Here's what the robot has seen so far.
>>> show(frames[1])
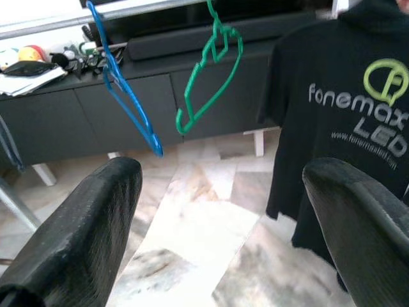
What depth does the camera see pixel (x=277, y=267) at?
approx. 845 mm

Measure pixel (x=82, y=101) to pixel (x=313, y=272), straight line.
approx. 1007 mm

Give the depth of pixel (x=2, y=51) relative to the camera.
approx. 1132 mm

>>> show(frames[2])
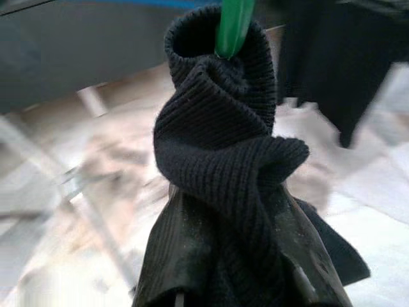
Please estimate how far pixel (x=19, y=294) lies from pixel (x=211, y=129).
approx. 990 mm

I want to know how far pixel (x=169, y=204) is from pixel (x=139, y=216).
approx. 848 mm

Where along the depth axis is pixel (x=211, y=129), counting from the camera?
approx. 70 mm

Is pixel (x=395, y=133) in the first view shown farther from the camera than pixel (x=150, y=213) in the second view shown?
no

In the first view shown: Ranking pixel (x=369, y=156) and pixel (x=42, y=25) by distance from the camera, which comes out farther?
pixel (x=369, y=156)

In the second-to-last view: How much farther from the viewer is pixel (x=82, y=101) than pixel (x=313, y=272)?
approx. 155 mm

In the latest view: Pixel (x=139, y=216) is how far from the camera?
approx. 864 mm

